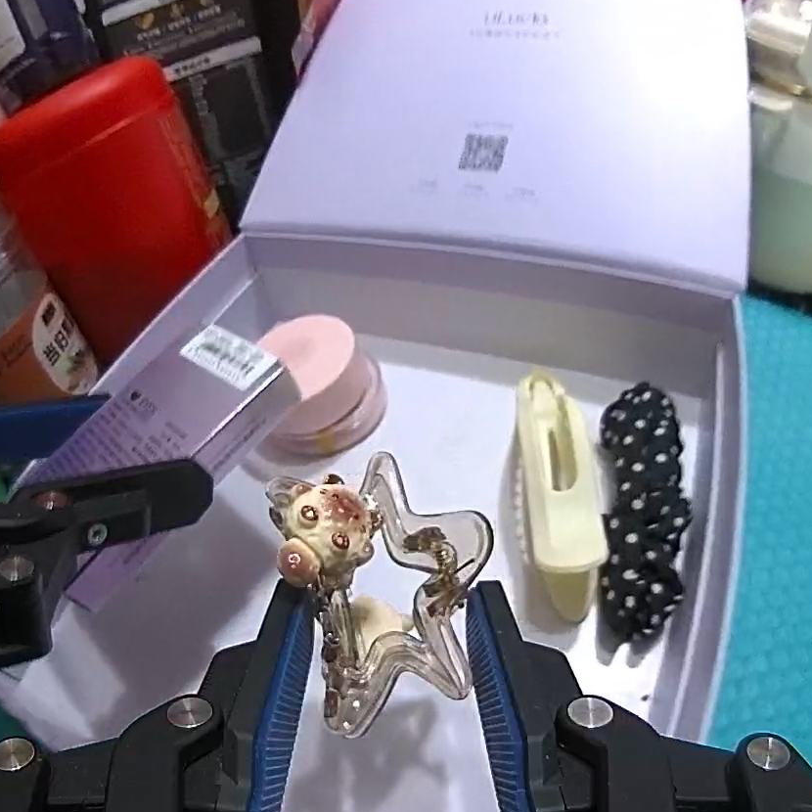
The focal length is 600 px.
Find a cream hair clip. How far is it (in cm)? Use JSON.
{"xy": [558, 493], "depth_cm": 17.6}
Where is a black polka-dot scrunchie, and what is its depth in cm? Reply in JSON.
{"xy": [643, 504], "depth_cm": 17.5}
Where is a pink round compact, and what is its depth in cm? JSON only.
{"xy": [325, 380], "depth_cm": 22.0}
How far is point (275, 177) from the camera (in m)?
0.268
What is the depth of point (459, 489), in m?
0.222
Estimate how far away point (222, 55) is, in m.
0.282
